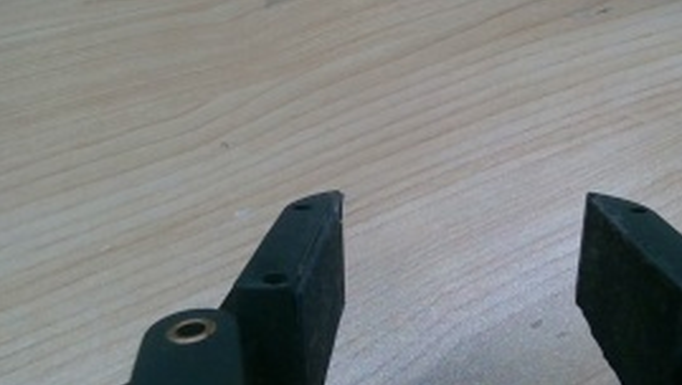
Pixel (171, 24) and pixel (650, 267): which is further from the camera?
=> pixel (171, 24)
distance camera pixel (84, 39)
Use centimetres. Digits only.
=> 24.6
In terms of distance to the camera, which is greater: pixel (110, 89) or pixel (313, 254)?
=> pixel (110, 89)
